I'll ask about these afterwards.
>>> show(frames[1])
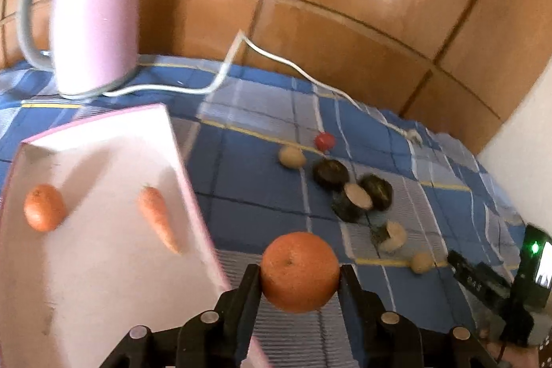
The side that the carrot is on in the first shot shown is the left.
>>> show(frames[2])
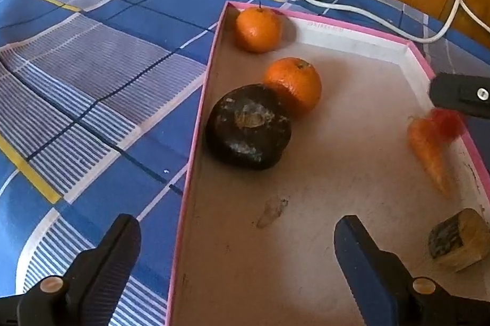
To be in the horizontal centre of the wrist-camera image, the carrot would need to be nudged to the left.
